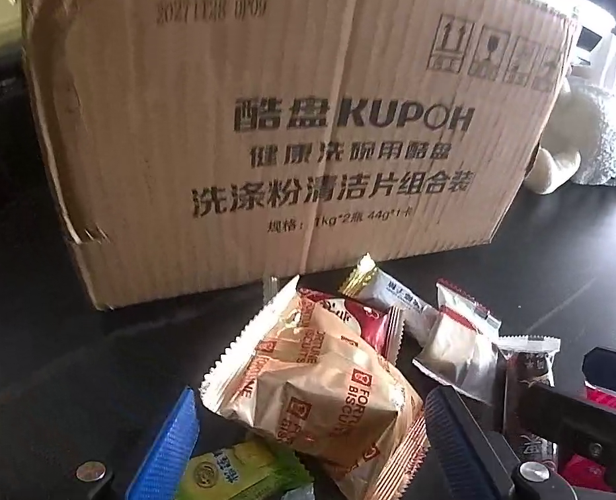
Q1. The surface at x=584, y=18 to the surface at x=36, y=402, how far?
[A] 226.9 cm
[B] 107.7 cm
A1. [A] 226.9 cm

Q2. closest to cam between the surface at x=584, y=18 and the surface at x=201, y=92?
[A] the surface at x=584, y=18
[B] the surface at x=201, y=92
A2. [B] the surface at x=201, y=92

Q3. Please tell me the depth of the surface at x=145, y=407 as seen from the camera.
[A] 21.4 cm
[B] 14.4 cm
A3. [B] 14.4 cm

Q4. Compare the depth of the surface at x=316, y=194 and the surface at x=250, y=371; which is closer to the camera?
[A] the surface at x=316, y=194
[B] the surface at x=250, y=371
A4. [B] the surface at x=250, y=371

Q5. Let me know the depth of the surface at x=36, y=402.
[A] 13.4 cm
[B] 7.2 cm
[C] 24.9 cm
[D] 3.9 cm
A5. [A] 13.4 cm

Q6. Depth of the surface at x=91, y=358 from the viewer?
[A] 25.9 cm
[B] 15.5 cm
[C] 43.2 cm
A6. [B] 15.5 cm

